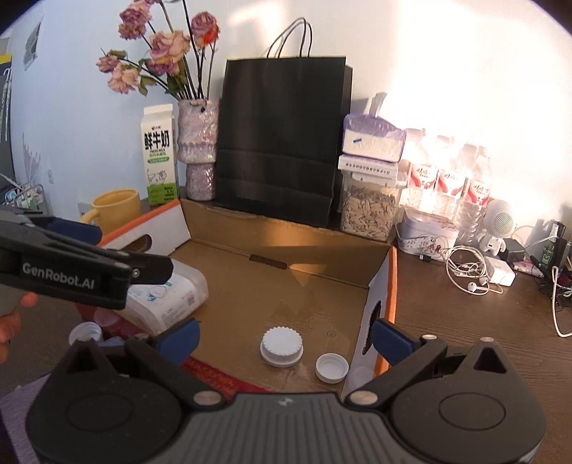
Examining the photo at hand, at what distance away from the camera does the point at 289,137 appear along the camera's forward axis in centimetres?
45.8

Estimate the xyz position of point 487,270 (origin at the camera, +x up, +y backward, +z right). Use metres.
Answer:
(-0.024, -0.391, 0.373)

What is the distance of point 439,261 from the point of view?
17.02 inches

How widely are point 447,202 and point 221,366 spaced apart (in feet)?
1.644

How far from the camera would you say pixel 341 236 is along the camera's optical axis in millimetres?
326

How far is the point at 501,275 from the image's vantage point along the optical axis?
370 mm

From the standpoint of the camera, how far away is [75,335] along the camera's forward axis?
208mm

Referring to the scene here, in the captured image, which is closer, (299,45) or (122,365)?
(122,365)

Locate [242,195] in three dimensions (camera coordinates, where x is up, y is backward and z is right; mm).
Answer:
(132, -545, -93)

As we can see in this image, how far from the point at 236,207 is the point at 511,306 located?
1.887 ft

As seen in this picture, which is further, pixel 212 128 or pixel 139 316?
pixel 212 128

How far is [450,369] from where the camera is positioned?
75 millimetres

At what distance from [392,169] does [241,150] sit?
299mm

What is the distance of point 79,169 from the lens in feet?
2.969

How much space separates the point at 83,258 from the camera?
3.78 inches

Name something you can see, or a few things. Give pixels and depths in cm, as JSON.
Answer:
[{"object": "small upturned white cap", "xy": [331, 368], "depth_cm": 23.3}, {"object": "ridged white cap", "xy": [281, 346], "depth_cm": 23.6}]

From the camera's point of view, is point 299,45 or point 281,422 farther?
point 299,45

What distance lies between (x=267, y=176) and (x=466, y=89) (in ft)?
1.539
